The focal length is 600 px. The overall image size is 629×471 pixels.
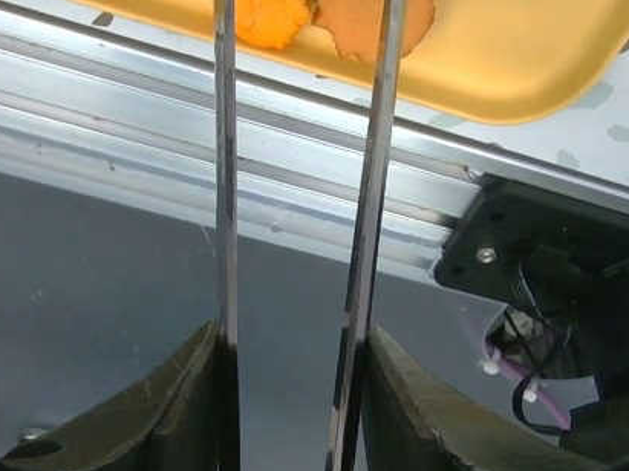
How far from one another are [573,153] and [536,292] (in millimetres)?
81

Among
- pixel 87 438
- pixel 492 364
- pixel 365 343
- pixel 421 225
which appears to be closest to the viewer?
pixel 87 438

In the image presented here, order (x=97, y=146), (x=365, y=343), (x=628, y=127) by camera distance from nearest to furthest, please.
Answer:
(x=365, y=343) → (x=628, y=127) → (x=97, y=146)

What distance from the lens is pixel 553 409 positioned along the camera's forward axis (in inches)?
15.90

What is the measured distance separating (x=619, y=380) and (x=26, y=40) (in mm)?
292

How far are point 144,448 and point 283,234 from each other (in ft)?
0.792

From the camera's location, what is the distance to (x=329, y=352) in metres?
0.382

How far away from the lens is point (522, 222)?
286mm

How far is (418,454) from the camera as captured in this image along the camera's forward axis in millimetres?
76

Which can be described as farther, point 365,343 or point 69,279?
point 69,279

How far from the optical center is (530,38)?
22.8 cm

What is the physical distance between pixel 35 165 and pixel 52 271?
0.079 metres

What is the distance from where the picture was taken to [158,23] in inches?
8.93

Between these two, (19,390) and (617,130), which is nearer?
(617,130)

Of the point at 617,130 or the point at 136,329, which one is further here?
the point at 136,329

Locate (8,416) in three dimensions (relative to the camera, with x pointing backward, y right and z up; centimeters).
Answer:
(-48.8, -25.7, -15.2)

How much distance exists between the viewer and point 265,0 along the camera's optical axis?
0.688 feet

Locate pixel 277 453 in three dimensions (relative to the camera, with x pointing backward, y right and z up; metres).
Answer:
(-0.493, -0.031, -0.182)

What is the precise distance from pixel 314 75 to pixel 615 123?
12.7 centimetres

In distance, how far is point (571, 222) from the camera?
285mm

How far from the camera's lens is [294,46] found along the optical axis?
229 mm

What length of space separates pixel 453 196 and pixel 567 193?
2.03 inches

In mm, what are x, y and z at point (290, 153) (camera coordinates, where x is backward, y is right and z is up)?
(-277, -11, 37)
